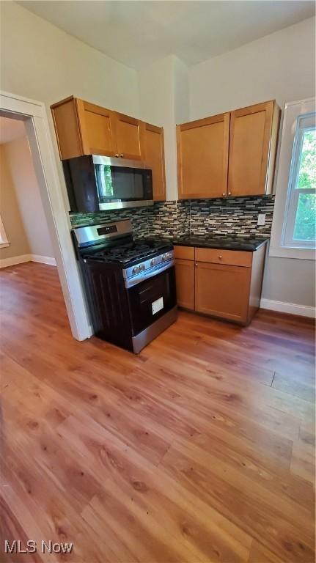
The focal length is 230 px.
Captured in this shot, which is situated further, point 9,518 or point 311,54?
point 311,54

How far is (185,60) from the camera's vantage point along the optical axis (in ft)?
7.80

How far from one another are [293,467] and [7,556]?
139cm

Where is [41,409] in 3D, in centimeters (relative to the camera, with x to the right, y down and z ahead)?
(-84, 92, 165)

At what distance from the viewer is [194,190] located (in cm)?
248

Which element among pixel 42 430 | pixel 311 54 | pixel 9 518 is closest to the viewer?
pixel 9 518

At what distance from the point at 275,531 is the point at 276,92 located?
3137 millimetres

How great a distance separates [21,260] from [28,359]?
4.33m

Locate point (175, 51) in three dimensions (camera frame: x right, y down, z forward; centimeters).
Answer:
(17, -223, 221)

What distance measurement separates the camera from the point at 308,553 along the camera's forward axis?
3.03 ft

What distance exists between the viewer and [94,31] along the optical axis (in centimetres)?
188

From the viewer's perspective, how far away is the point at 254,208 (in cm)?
251

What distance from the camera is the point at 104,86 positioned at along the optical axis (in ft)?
7.31

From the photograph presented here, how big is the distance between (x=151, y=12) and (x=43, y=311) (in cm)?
319

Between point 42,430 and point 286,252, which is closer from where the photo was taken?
point 42,430

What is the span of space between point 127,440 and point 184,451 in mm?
343

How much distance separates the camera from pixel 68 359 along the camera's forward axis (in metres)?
2.15

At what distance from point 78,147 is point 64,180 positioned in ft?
1.03

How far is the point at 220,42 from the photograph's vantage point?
2121 mm

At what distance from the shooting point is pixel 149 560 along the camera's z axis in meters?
0.93

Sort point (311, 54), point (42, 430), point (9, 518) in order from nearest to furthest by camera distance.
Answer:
point (9, 518)
point (42, 430)
point (311, 54)

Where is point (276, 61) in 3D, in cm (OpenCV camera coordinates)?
(108, -201, 208)

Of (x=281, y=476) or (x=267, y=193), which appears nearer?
(x=281, y=476)
